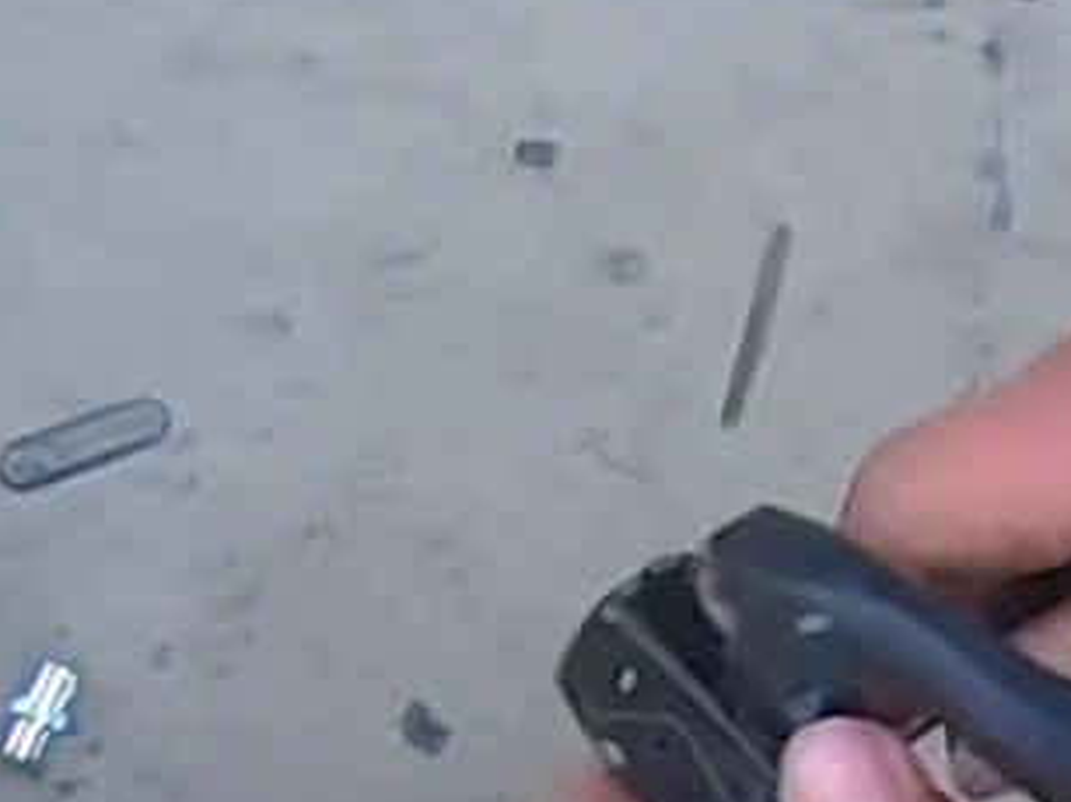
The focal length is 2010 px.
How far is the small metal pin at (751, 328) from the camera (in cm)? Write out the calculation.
Endpoints: (787, 224), (727, 431)
Physical size ≈ 9.0 cm
Apparent size = √((787 - 727)² + (431 - 224)²) = 216 px
Depth = focal length × physical size / apparent size = 2010 × 9.0 / 216 = 83.8 cm
